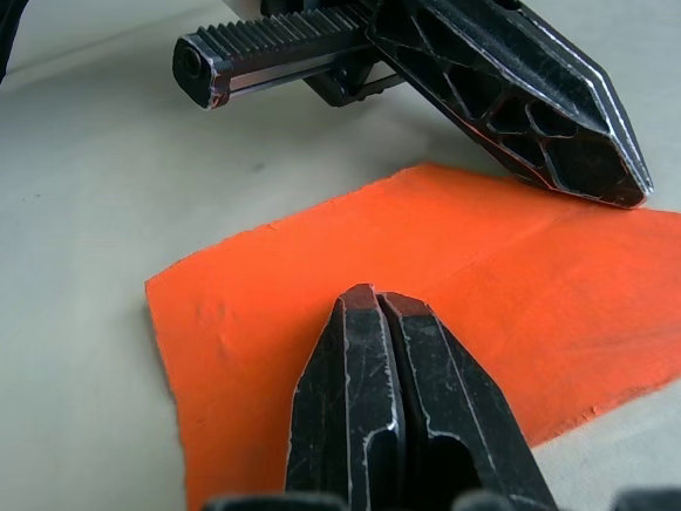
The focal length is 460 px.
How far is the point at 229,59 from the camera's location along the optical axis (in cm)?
9.6

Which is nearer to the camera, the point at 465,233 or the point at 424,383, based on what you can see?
the point at 424,383

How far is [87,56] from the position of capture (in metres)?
0.223

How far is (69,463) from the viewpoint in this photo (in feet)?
0.318

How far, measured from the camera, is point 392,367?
6.7 cm

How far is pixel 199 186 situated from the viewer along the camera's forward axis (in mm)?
141

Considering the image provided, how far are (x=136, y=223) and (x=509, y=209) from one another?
0.106m

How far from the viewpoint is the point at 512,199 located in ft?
0.372

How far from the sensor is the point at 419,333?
7.2cm

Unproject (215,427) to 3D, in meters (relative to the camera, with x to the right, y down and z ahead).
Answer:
(-0.025, 0.035, 0.093)

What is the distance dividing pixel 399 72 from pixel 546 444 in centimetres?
8.9

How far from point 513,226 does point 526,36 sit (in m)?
0.042

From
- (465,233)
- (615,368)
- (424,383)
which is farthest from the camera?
(465,233)

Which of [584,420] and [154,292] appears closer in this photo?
[584,420]

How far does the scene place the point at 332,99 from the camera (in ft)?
0.409

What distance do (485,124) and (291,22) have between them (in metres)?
0.052

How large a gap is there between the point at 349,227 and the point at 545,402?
0.195 feet

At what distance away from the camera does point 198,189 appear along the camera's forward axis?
0.462 ft

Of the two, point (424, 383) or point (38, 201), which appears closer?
point (424, 383)

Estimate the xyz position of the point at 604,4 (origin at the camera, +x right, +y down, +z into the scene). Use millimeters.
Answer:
(92, -88, 155)

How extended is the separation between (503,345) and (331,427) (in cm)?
4.9

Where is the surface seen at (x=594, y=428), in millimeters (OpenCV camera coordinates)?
(46, 31, 81)

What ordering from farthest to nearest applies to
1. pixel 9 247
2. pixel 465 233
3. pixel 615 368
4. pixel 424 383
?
pixel 9 247
pixel 465 233
pixel 615 368
pixel 424 383
